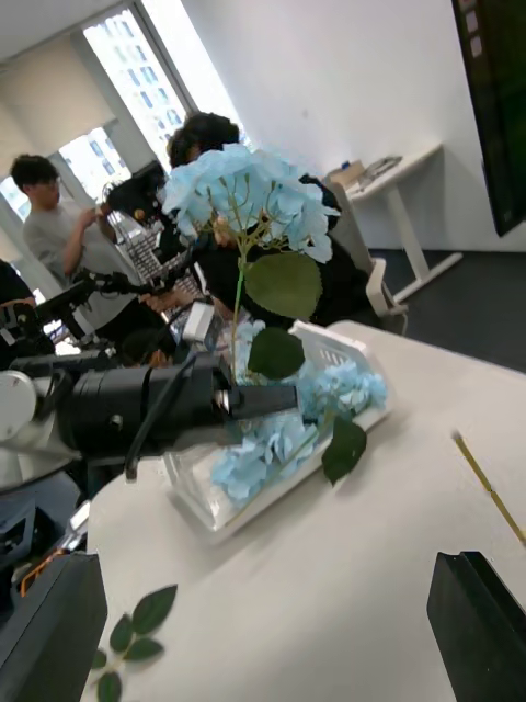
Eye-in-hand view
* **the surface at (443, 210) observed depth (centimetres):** 253.3
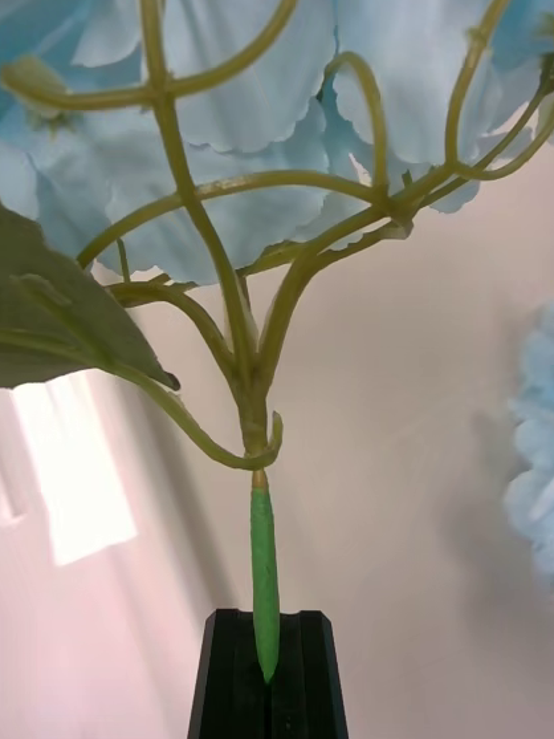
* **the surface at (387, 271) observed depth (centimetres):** 29.6
